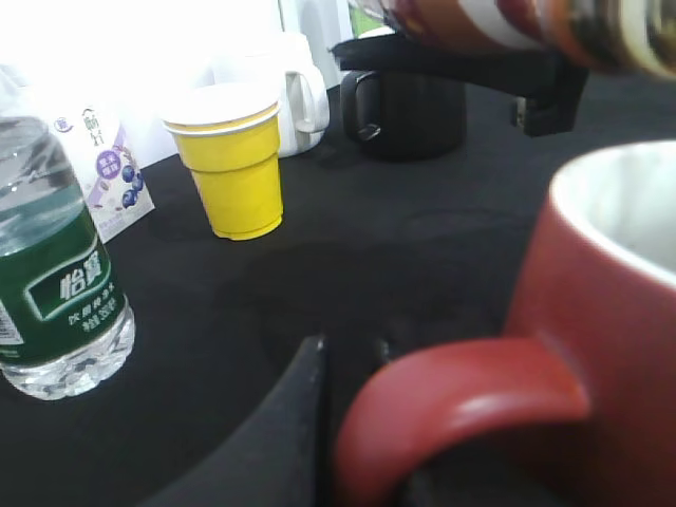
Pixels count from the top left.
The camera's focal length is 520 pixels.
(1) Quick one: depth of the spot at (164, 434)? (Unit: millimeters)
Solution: 207
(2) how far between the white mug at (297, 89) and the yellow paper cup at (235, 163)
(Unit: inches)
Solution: 5.6
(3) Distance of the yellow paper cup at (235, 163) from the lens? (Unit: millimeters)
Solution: 301
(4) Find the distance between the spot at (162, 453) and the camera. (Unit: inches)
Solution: 7.9
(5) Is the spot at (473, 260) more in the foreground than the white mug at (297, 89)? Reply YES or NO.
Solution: YES
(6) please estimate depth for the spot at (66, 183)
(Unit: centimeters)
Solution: 20.7
